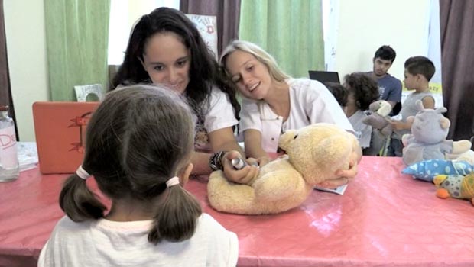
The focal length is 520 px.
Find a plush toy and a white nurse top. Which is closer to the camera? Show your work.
Plush toy: pixel (287, 172), depth ~ 132.1 cm
White nurse top: pixel (300, 113), depth ~ 184.8 cm
Comparison: 132.1 < 184.8
Answer: plush toy
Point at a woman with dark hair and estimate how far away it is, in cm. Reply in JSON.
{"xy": [190, 79], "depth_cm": 173.7}
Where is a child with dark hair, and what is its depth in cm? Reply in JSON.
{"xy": [409, 107], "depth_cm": 294.5}
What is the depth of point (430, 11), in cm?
337.8
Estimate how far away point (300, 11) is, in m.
3.352
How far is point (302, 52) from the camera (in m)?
3.422
